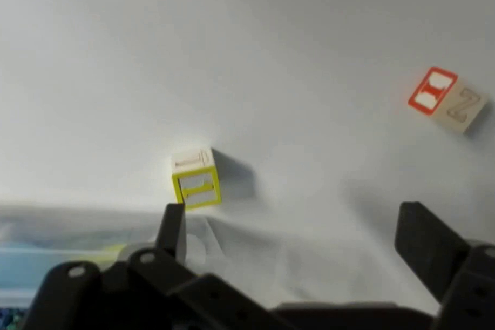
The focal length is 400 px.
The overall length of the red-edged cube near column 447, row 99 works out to 4.5 cm.
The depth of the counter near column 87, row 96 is 26.0 cm.
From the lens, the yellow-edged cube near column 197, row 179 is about 26.3 cm away.
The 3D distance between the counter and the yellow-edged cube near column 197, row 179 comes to 9.0 cm.
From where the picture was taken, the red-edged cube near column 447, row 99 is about 26.0 cm away.
